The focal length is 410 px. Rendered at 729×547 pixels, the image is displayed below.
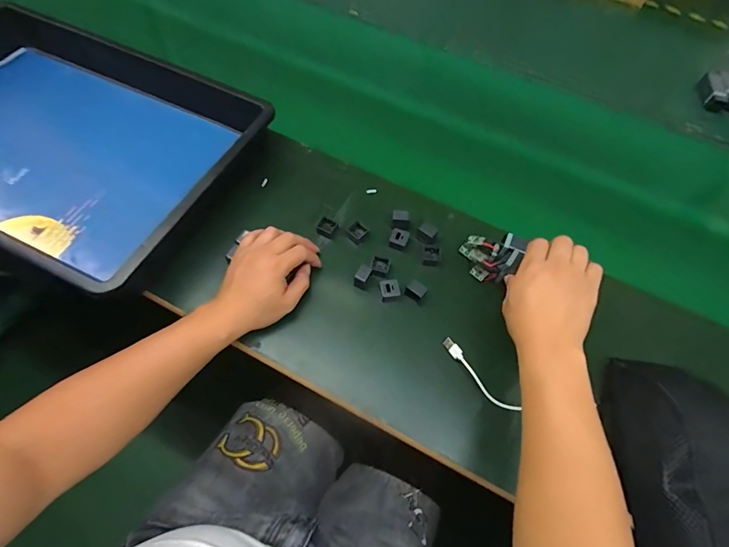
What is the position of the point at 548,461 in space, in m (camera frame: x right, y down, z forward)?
(0.151, 0.155, 0.334)

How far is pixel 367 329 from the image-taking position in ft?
1.767

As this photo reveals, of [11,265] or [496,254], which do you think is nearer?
[496,254]

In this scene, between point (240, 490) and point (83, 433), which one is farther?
point (240, 490)

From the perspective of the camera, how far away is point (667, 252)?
36.16 inches

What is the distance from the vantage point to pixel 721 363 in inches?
20.41

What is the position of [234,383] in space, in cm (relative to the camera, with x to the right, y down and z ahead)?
(-29.9, 25.3, 92.9)

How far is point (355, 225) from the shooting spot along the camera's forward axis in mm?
586

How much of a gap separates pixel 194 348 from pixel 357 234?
0.261 metres

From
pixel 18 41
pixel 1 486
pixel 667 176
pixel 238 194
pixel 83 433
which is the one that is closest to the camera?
pixel 1 486

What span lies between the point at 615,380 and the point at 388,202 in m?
0.384

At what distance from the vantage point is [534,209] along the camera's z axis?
3.038ft

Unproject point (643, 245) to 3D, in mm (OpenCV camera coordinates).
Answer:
(633, -63, 922)

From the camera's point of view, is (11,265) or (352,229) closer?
(352,229)

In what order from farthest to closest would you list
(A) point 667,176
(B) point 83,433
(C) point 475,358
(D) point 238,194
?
(A) point 667,176 → (D) point 238,194 → (C) point 475,358 → (B) point 83,433

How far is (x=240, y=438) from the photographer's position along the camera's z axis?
0.563 m

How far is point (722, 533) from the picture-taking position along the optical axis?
1.193ft

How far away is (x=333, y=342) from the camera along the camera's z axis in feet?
1.745

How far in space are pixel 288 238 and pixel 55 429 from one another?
0.306 meters

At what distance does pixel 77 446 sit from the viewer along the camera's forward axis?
15.52 inches

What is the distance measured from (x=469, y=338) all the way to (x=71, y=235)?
1.815 ft

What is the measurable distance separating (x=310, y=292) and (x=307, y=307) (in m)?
0.021

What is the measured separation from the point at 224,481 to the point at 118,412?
18.0cm
